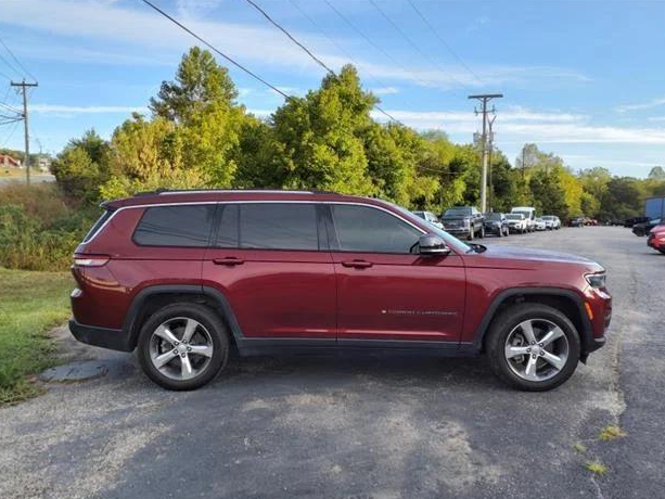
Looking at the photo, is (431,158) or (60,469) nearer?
(60,469)

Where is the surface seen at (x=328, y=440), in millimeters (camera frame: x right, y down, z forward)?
(-31, 1361, 4048)

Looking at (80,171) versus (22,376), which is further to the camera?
(80,171)

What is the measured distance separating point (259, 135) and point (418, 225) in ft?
67.1

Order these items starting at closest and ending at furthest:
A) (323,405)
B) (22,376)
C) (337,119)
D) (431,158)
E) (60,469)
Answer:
1. (60,469)
2. (323,405)
3. (22,376)
4. (337,119)
5. (431,158)

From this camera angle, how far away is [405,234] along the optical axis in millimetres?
5081

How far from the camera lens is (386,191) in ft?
102

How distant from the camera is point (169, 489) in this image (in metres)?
3.43

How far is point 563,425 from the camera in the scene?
4274 mm

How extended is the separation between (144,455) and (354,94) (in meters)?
22.3

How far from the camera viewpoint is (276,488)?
3.40 metres

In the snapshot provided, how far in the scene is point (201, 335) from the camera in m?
5.20

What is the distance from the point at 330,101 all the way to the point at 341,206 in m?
17.1

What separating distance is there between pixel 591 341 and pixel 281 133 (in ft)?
58.2

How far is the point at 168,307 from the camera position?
5.11 m

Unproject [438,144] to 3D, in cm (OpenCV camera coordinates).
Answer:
(1125, -1107, 6043)

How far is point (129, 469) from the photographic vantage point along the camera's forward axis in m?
3.72

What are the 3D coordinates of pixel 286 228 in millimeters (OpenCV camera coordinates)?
(-410, -191, 5143)

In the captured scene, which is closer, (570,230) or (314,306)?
(314,306)

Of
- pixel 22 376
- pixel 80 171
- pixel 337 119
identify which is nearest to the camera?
pixel 22 376

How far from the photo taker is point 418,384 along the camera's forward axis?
5219 millimetres

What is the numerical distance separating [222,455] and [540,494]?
2.03 meters

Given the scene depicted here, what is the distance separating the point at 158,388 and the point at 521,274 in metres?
3.44
